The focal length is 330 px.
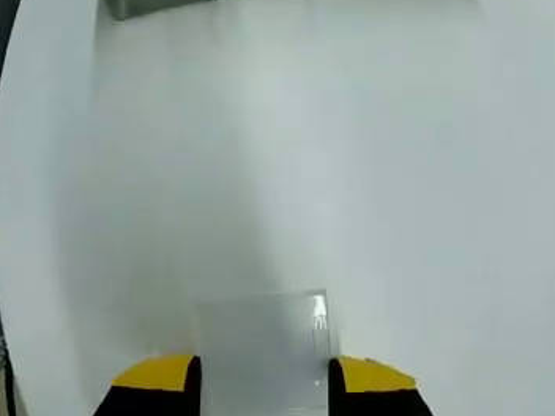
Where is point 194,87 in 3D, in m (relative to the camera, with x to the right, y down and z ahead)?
(-0.036, -0.054, 0.138)

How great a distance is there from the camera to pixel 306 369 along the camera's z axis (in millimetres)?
120

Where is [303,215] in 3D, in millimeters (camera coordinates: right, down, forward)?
(10, 3, 131)

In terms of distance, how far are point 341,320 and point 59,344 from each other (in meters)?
0.122

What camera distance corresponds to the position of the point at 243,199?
5.14 inches

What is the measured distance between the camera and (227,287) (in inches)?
4.89

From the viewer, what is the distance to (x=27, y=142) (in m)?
0.130

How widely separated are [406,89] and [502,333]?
127 mm

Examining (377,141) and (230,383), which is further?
(377,141)

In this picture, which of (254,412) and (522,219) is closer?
(254,412)

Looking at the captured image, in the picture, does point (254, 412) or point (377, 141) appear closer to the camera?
point (254, 412)

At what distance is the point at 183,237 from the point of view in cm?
12.7

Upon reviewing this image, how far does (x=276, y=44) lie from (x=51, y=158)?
12.0 cm

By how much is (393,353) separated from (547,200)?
12.1 centimetres

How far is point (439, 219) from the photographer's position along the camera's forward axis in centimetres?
13.4

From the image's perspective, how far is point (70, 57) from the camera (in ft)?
0.457

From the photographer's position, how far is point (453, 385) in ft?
0.396

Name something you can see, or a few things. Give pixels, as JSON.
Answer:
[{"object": "clear divider", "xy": [264, 326]}]
